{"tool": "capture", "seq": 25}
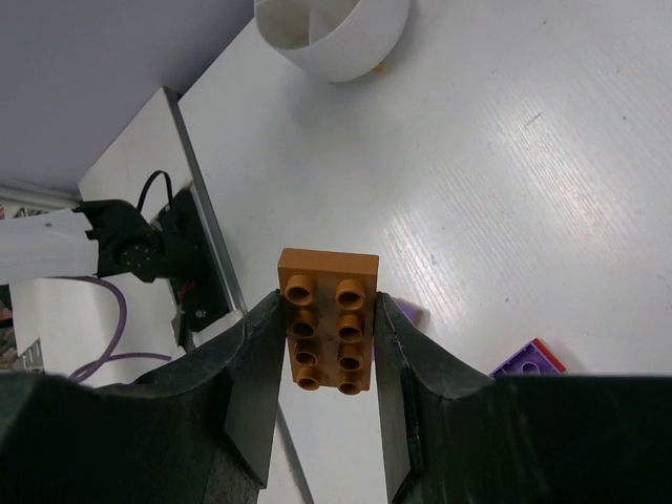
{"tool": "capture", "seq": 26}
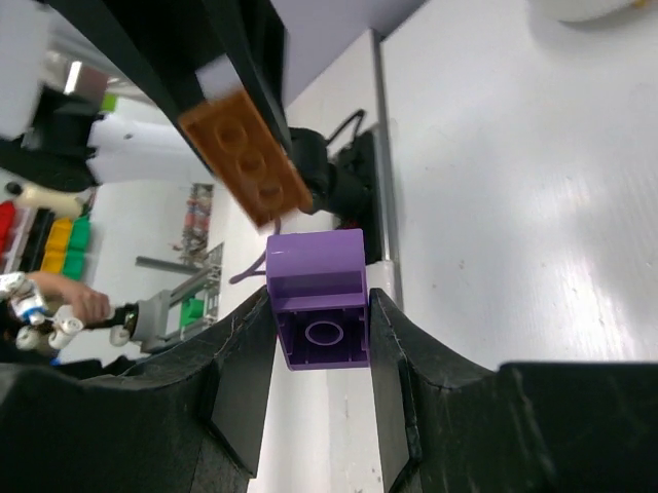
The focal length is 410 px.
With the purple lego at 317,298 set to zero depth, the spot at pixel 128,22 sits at 40mm.
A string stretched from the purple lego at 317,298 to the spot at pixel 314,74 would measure 694mm.
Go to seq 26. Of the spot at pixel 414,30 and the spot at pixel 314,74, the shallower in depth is the spot at pixel 414,30.
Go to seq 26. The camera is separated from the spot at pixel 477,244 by 408mm.
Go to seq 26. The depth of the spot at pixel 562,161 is 357mm.
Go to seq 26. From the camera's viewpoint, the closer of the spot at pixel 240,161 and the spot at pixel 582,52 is the spot at pixel 240,161.
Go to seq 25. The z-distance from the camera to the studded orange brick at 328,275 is 130mm.
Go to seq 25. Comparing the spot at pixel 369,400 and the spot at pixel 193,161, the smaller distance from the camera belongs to the spot at pixel 369,400.
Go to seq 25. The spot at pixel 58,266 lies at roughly 418mm from the camera.
